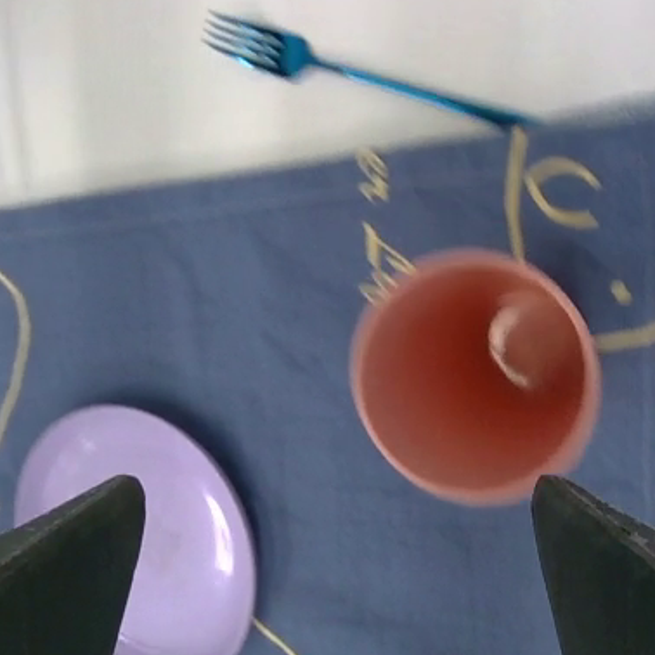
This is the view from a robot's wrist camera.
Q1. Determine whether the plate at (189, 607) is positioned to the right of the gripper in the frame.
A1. No

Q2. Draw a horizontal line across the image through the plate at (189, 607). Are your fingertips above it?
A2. Yes.

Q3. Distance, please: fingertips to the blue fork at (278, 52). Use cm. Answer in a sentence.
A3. The gap between the jaw tips and the blue fork at (278, 52) is about 31.8 centimeters.

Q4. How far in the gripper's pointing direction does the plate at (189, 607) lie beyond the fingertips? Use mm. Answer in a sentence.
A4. Depth-wise, along the approach, the plate at (189, 607) lies in front of the fingers by 106 millimeters.

